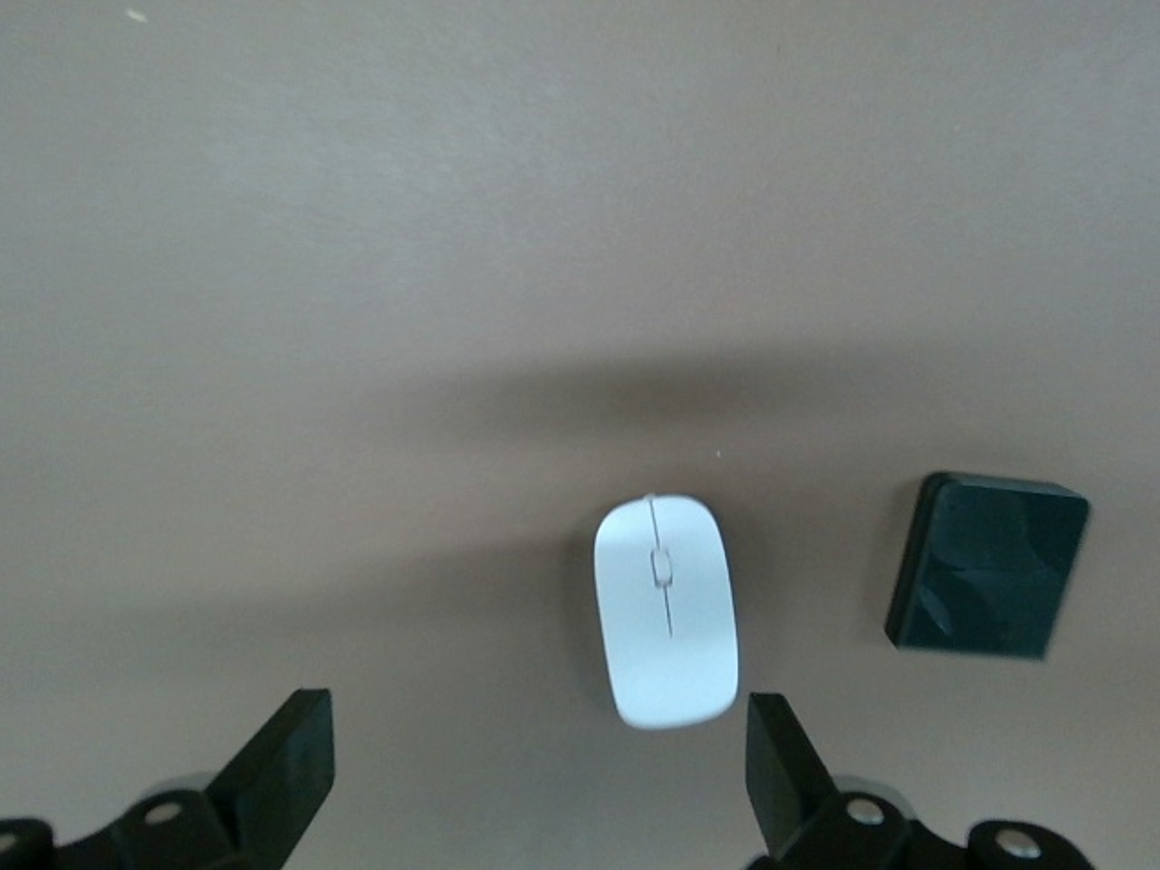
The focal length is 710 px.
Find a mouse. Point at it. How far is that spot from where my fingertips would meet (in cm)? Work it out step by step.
Where the fingertips would meet: at (541, 708), depth: about 16.4 cm
Mouse: at (658, 553), depth: about 30.7 cm
Forward = object depth - fingertip depth = 30.7 - 16.4 = 14.3 cm
Right of the fingertips: about 4.2 cm
Down from the fingertips: about -1.4 cm
Distance = sqrt(forward^2 + right^2 + down^2) = sqrt(14.3^2 + 4.2^2 + (-1.4)^2) = 15.0 cm
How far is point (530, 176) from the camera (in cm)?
27.4
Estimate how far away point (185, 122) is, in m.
0.26
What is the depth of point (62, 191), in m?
0.27
